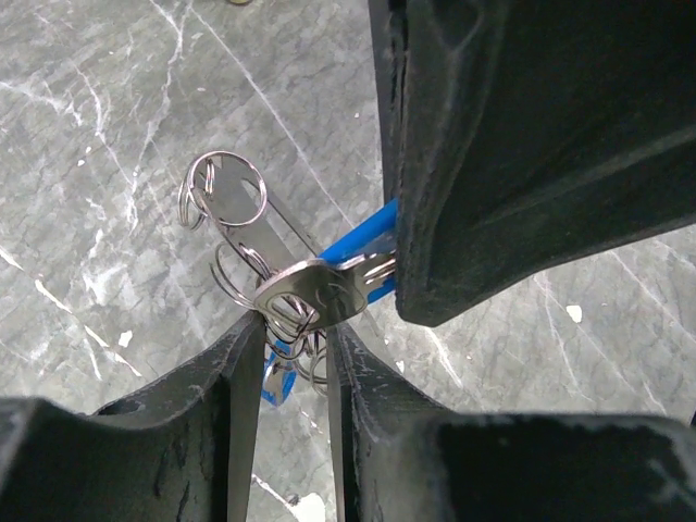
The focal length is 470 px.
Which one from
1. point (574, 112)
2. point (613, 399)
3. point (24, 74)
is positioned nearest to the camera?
point (574, 112)

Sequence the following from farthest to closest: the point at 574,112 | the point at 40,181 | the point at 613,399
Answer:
the point at 40,181
the point at 613,399
the point at 574,112

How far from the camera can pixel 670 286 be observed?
0.930ft

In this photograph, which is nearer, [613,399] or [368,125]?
[613,399]

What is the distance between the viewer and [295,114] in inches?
12.32

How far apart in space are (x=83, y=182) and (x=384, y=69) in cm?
26.2

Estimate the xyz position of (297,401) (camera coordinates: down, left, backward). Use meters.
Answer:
(0.070, 0.025, -0.230)

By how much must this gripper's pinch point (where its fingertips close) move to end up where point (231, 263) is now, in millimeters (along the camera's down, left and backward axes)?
(-17, 49, -112)

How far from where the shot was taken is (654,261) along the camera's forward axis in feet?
0.952

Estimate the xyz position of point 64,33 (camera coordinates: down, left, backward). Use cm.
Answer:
(-16.6, 20.7, -32.6)

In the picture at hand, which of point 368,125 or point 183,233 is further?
point 368,125

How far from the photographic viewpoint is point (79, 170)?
276mm

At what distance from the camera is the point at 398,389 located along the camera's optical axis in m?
0.086

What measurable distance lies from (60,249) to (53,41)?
6.86 inches

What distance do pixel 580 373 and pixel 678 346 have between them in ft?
0.201

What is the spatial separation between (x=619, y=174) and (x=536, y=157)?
1.5 cm

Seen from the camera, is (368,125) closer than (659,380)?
No

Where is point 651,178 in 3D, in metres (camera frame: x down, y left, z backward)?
(-0.013, -0.047, -0.075)

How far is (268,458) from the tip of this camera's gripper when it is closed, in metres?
0.104

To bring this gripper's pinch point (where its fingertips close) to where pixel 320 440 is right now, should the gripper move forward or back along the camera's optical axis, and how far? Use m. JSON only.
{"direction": "forward", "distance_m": 0.075}

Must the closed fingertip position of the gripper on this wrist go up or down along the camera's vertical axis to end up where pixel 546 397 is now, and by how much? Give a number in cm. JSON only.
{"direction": "down", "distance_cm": 5.1}

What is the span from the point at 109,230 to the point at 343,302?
0.209m

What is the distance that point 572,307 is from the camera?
0.270 m

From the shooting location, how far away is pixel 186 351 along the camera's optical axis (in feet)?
0.771

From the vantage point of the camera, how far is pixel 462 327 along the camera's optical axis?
0.258 m

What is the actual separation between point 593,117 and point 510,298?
21.6 cm

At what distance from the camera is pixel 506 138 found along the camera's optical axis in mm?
64
